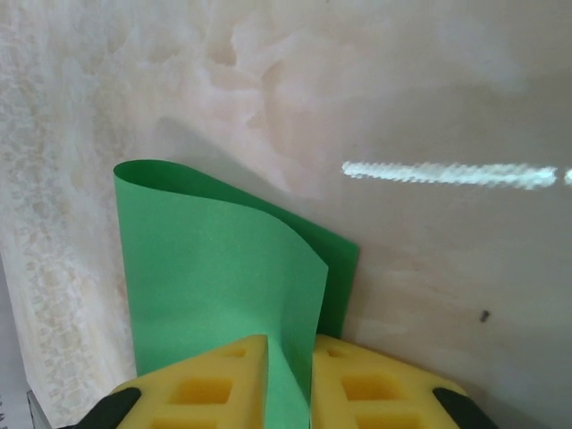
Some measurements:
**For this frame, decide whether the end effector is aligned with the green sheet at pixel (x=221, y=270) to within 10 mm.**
No.

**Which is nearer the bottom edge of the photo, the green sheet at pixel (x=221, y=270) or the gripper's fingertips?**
The gripper's fingertips.

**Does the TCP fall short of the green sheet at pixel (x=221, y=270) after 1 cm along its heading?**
Yes.

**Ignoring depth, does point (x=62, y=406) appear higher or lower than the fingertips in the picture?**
Lower.

